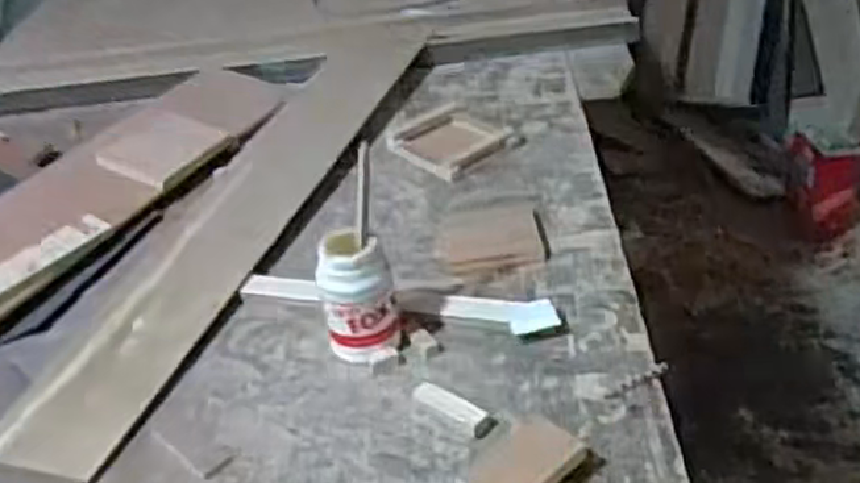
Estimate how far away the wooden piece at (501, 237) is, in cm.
120.9
